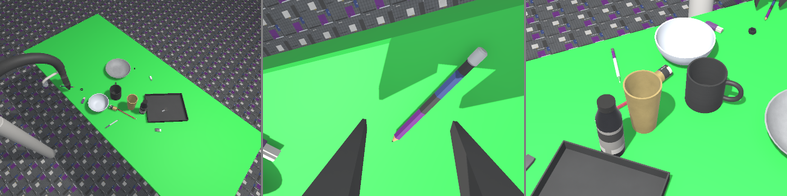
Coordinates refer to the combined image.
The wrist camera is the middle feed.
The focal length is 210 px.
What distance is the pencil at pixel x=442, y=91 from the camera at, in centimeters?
The pencil at pixel x=442, y=91 sits about 13.4 cm away.
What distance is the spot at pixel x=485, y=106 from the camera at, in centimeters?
The spot at pixel x=485, y=106 sits about 14.8 cm away.
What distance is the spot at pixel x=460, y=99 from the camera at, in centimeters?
The spot at pixel x=460, y=99 sits about 14.6 cm away.
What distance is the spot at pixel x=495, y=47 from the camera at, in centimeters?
The spot at pixel x=495, y=47 sits about 11.9 cm away.
